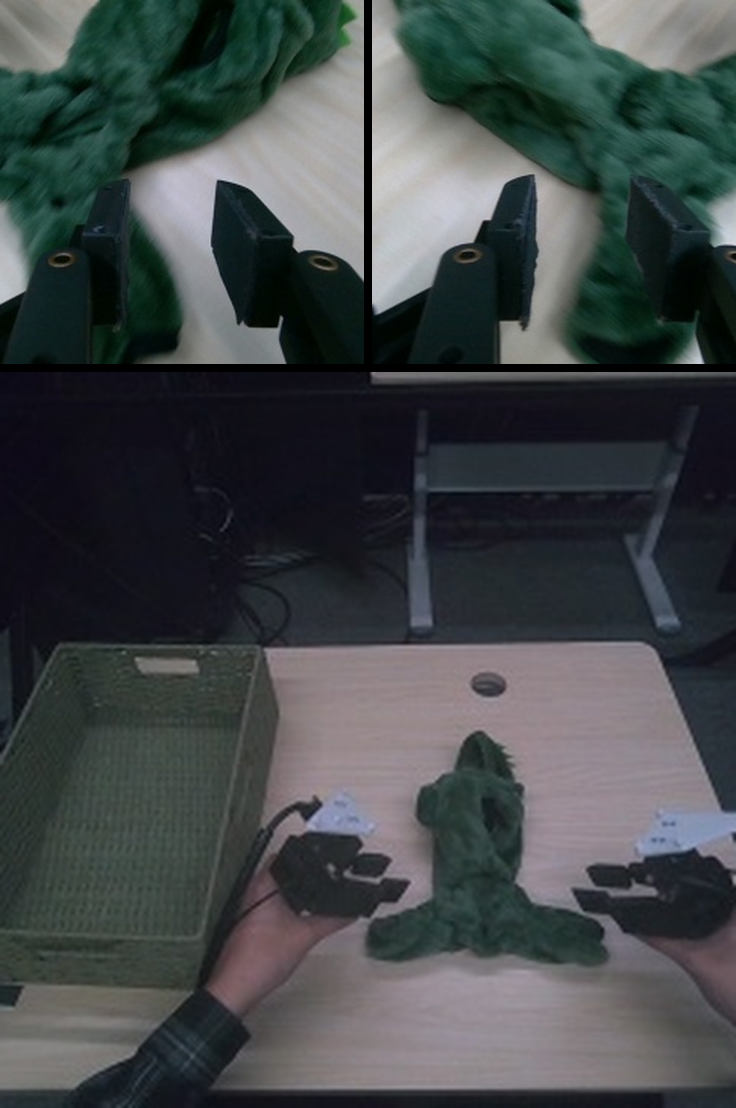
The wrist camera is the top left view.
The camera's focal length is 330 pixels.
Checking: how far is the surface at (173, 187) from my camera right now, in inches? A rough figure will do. 7in
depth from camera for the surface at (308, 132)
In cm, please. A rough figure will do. 21cm
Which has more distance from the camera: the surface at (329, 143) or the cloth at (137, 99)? the surface at (329, 143)
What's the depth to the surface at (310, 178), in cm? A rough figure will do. 20cm
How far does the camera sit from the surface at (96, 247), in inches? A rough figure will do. 3in
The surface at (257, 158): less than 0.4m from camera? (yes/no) yes
